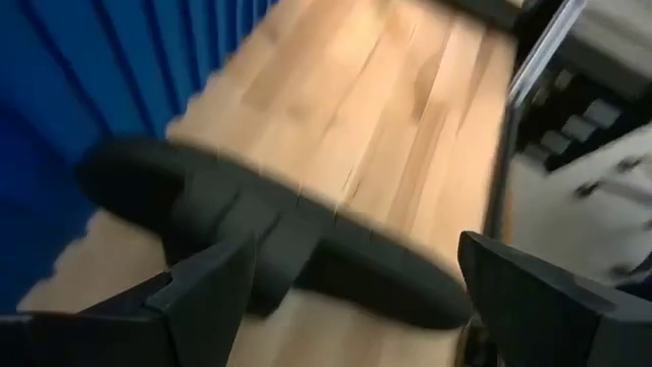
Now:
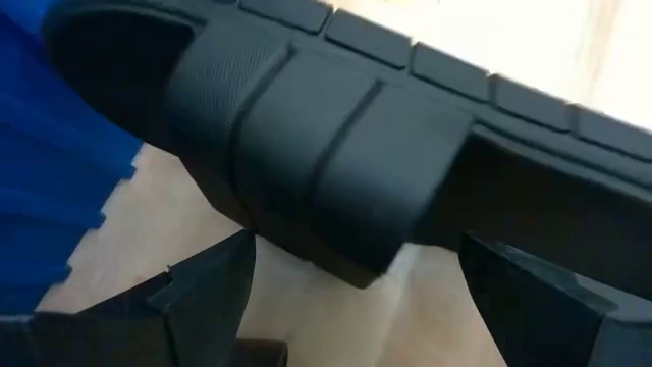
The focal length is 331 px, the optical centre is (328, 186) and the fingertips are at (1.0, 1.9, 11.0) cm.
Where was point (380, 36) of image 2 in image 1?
[282, 190]
